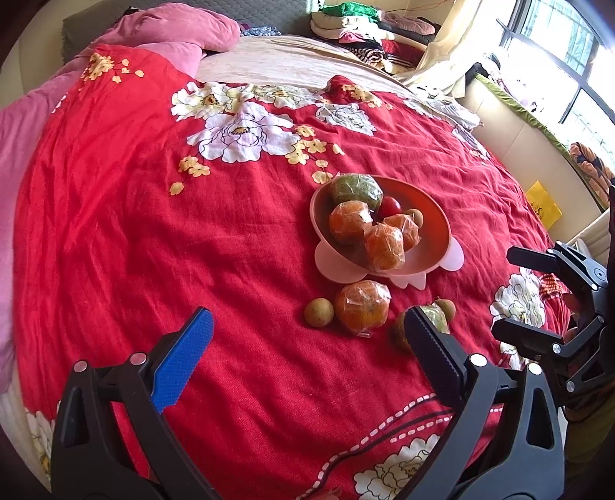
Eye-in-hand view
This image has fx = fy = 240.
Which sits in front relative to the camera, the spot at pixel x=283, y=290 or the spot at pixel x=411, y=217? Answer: the spot at pixel x=283, y=290
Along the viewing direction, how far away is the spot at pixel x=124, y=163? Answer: approximately 22.3 cm
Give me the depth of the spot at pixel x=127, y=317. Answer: approximately 14.3 cm
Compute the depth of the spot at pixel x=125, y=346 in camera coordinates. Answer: approximately 12.8 cm
